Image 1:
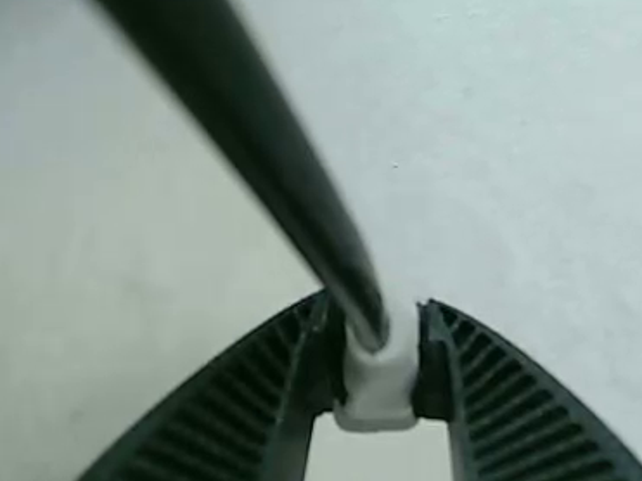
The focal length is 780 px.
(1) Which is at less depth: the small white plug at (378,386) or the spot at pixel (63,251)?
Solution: small white plug at (378,386)
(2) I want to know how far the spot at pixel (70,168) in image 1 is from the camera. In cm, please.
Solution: 26
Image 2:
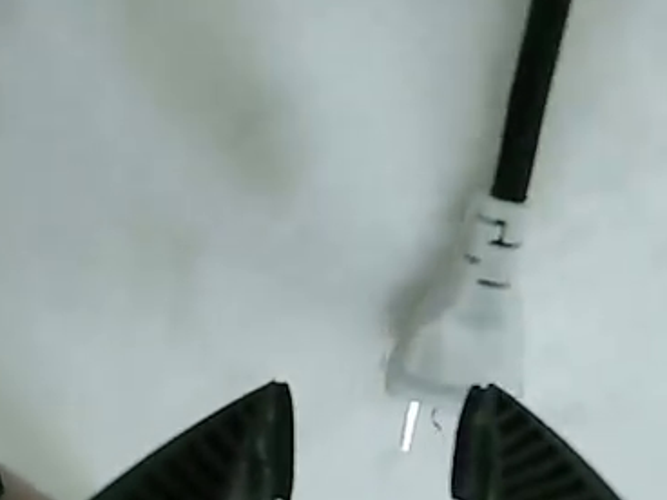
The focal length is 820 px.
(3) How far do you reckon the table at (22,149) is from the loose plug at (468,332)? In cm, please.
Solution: 8
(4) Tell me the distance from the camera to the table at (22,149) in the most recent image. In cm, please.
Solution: 14
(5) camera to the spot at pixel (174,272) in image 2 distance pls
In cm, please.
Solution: 15
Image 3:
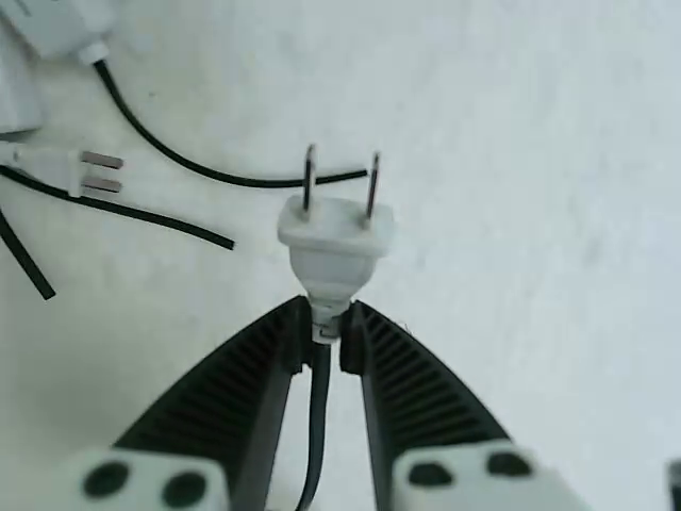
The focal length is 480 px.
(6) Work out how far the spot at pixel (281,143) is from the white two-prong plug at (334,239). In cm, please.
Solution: 10
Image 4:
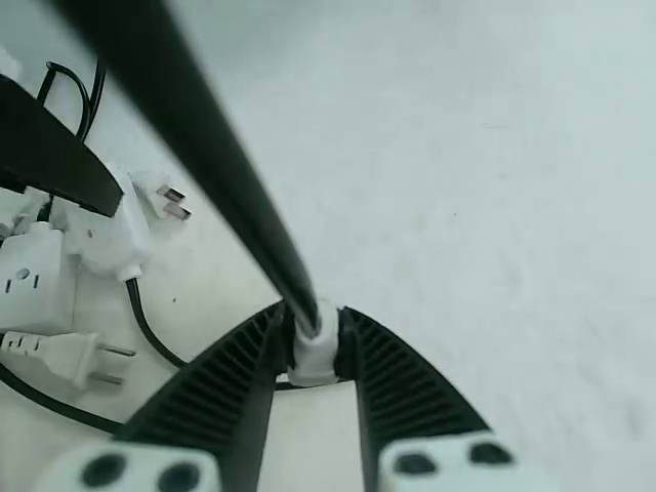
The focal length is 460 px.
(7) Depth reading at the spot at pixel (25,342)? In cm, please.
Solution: 21
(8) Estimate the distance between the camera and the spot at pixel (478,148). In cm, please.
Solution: 26
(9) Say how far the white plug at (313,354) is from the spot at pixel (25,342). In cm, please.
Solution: 16
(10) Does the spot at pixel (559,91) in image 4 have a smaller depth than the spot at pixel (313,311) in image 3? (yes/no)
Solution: no
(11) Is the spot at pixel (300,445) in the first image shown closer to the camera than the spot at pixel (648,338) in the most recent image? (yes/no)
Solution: yes
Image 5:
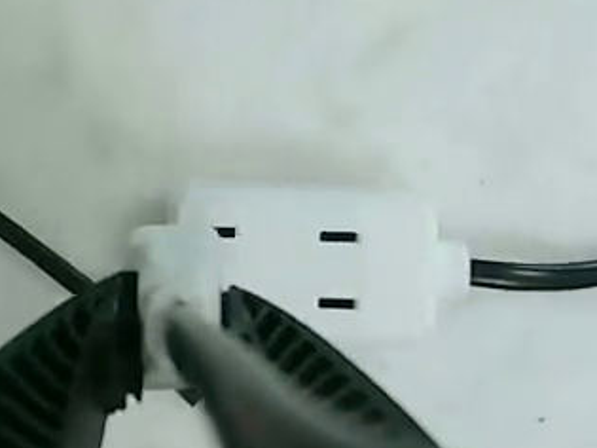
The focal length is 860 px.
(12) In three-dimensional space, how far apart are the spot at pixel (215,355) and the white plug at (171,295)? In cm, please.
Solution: 2
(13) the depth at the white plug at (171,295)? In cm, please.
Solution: 14
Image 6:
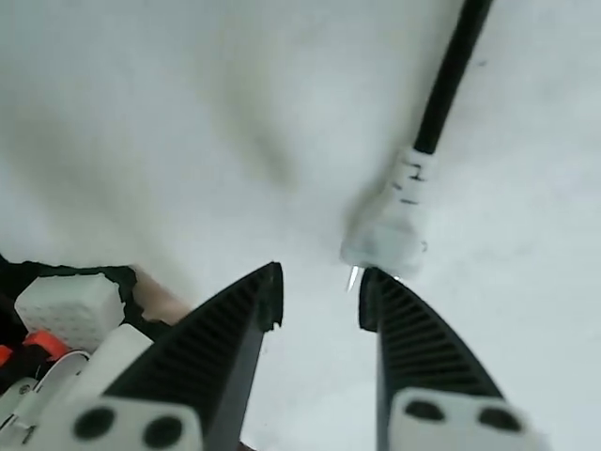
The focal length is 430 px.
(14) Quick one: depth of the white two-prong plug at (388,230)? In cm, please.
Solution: 12
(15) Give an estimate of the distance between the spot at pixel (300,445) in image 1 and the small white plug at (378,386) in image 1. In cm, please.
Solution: 2
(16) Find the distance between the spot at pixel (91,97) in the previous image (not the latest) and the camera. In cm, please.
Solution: 17
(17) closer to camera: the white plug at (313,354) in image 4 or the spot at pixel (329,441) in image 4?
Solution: white plug at (313,354) in image 4
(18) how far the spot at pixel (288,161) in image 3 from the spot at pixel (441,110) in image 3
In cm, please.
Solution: 7
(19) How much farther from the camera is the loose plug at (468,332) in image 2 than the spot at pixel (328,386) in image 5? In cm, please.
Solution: 3
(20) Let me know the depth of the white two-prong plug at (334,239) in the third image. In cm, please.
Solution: 12
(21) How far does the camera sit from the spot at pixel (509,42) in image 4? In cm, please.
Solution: 31
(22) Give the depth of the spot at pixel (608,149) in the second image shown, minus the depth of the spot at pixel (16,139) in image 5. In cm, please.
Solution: -5
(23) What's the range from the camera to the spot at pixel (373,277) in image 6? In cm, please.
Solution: 12
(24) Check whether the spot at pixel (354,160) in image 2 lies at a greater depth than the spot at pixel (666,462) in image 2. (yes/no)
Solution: no
